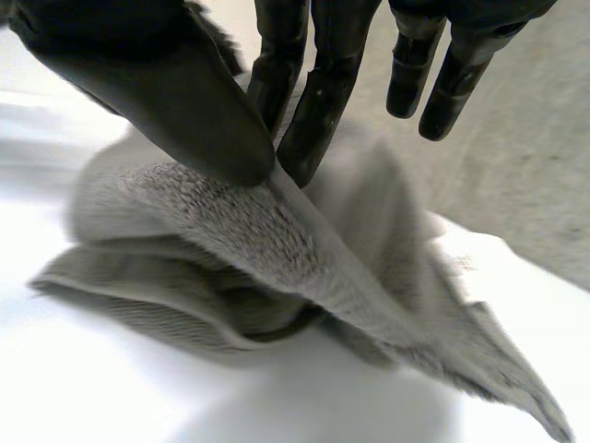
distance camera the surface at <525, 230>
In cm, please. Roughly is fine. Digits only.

61

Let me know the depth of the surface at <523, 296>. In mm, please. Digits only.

493

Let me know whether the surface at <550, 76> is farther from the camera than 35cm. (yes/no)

yes

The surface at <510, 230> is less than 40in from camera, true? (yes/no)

yes

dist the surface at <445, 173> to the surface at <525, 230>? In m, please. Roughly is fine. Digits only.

0.17

